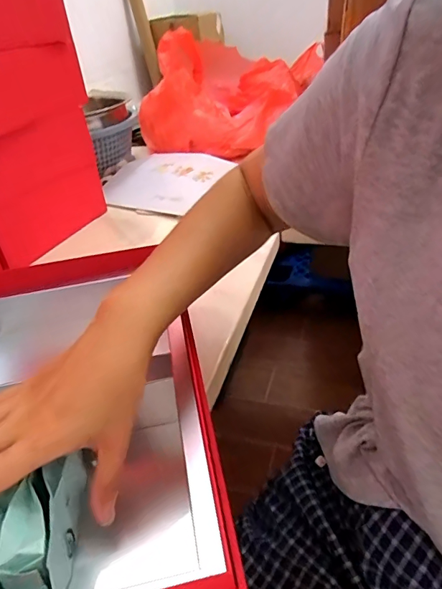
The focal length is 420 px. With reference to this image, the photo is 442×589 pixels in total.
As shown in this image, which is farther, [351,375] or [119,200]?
[351,375]

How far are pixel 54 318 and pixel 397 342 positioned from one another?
1.246 ft

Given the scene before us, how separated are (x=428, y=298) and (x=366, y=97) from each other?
4.42 inches

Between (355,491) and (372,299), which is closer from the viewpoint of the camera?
(372,299)

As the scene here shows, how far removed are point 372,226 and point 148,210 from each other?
1.923 feet

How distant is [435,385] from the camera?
0.245 metres

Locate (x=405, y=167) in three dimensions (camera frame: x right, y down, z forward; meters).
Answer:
(0.096, -0.066, 0.221)

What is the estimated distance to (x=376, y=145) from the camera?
0.227 metres

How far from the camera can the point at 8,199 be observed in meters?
0.588

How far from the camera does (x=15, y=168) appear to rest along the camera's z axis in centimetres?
58.3

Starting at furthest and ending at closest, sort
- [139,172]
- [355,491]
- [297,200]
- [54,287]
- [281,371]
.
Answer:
[281,371] → [139,172] → [54,287] → [355,491] → [297,200]

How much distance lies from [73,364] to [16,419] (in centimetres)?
4.8

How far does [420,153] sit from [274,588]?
0.419 meters

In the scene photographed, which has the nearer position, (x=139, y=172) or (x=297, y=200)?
(x=297, y=200)

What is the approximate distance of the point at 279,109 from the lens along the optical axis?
0.994 meters

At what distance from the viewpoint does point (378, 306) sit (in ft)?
0.862

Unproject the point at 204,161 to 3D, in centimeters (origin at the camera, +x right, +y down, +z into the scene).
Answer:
(-3.5, -27.5, 87.7)

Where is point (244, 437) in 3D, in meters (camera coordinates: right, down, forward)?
(0.066, 0.406, 1.205)

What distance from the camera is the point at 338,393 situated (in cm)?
145.6

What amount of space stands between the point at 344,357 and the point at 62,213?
3.836 feet

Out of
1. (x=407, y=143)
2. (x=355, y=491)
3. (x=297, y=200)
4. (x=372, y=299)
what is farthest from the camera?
(x=355, y=491)

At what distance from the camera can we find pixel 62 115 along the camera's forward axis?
0.683 m

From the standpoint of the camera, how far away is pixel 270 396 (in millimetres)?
1380
